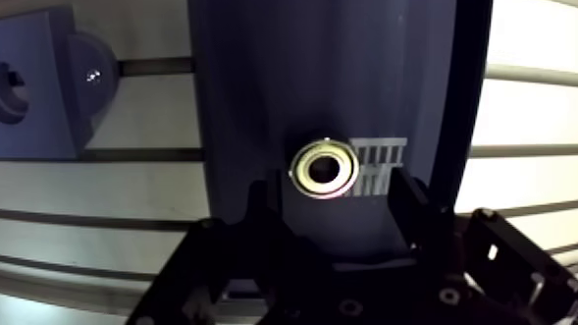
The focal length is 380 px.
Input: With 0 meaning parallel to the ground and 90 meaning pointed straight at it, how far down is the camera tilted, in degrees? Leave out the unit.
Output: 59
